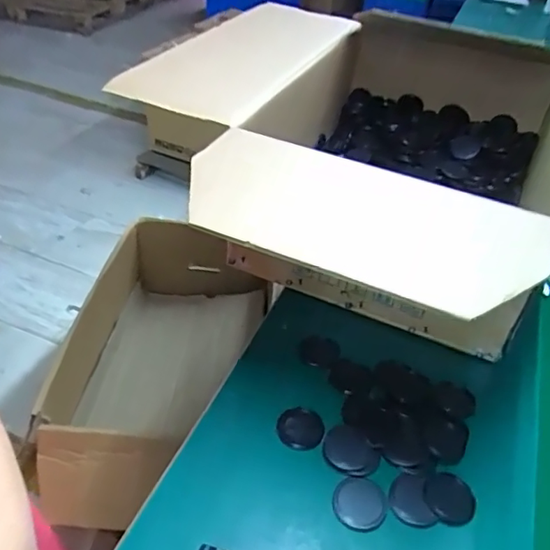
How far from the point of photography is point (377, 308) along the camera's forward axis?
2.363ft

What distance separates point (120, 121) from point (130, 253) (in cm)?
136.0

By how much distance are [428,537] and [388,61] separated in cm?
92.2

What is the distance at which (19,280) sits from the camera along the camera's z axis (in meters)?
1.780

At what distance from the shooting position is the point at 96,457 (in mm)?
965

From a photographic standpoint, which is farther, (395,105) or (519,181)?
(395,105)

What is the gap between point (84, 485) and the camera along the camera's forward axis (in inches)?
38.27

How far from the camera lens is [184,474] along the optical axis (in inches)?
21.44

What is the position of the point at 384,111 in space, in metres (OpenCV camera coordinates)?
(0.211, -0.316, 1.055)

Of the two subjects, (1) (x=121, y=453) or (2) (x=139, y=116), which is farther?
(2) (x=139, y=116)

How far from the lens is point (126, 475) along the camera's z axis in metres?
0.969

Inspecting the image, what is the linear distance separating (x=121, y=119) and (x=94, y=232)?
2.753 ft

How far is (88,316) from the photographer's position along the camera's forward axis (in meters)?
1.472

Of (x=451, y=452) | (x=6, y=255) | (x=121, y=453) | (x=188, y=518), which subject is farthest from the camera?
(x=6, y=255)

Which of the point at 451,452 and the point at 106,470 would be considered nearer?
the point at 451,452

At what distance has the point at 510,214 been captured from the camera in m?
0.570

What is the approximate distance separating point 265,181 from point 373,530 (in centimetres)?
41.6

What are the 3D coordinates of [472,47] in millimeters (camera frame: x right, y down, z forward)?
(359, -414, 994)

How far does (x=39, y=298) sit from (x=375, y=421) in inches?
55.47

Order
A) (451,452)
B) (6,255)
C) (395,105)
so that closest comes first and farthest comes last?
(451,452), (395,105), (6,255)

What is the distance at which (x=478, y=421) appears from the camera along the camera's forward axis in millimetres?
609

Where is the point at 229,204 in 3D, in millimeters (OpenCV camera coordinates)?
(-62, -97, 745)

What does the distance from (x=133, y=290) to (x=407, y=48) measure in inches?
35.62
